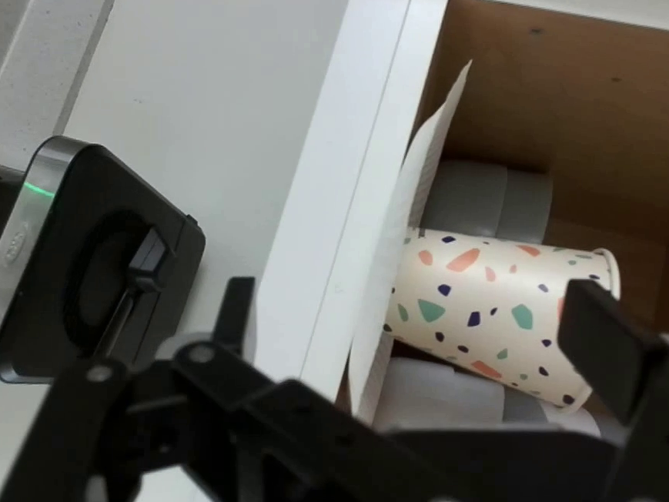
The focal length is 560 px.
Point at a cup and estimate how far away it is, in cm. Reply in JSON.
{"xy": [477, 296], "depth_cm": 26.8}
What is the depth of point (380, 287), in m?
0.25
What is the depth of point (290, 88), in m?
0.68
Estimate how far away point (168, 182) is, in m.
0.68
